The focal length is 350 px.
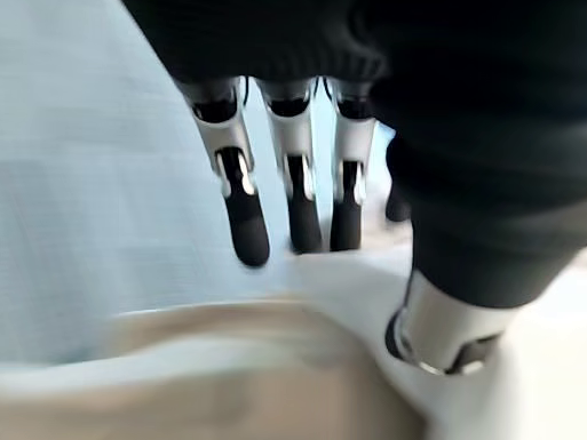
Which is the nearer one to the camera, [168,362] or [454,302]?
[454,302]

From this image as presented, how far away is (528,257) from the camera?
2.55 inches

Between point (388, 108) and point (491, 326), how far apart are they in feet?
0.189

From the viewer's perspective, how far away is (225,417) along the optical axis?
146 millimetres

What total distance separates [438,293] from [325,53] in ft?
0.198

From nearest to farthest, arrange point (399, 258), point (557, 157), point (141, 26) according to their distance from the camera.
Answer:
1. point (557, 157)
2. point (141, 26)
3. point (399, 258)

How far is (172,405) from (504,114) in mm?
159

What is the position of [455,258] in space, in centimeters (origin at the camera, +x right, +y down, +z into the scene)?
(3.5, 0.8, 7.3)

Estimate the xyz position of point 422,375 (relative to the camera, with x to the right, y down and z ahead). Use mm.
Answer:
(48, 58, 125)

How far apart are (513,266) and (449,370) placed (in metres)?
0.046

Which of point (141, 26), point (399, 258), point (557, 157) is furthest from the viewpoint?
point (399, 258)

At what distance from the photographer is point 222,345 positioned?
158 mm

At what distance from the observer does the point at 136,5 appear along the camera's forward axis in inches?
2.77

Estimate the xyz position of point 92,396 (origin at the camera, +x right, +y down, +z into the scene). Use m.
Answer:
(-0.085, 0.075, 0.149)

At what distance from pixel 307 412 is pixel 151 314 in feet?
0.314

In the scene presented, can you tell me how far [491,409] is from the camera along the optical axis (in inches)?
4.41

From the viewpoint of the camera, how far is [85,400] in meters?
0.149

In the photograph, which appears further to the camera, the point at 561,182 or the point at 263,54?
the point at 263,54

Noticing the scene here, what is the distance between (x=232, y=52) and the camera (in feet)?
0.252

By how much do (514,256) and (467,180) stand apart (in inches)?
0.75

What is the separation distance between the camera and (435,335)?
0.293 feet

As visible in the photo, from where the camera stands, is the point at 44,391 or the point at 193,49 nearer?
the point at 193,49

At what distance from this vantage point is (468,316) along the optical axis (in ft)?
0.261
